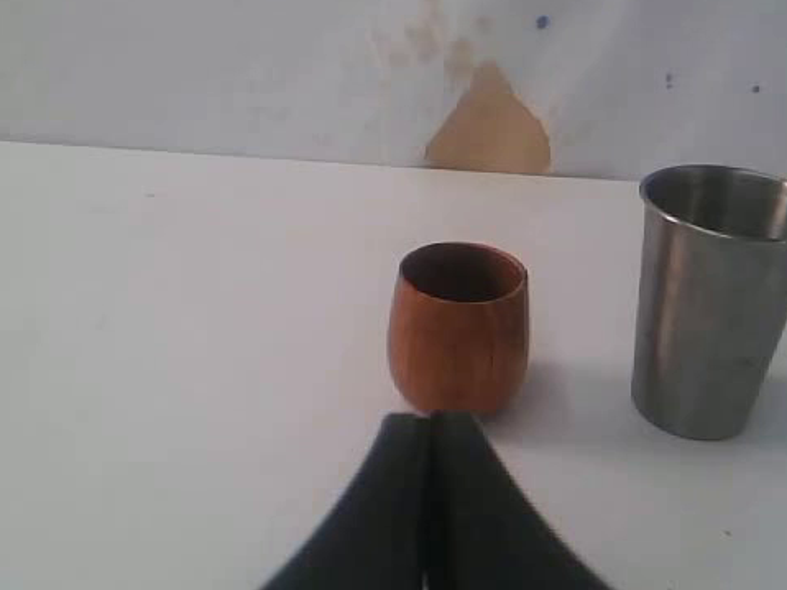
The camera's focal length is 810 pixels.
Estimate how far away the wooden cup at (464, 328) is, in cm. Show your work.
Actual span ≈ 6.8 cm
Opposite edges: (390, 323), (528, 333)
Span in pixels = √((528 - 390)² + (333 - 323)²) = 138 px
Depth = focal length · actual span / span in pixels = 810 · 6.8 / 138 = 39.9 cm
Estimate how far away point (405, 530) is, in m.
0.084
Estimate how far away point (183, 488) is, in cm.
36.4
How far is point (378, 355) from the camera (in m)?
0.462
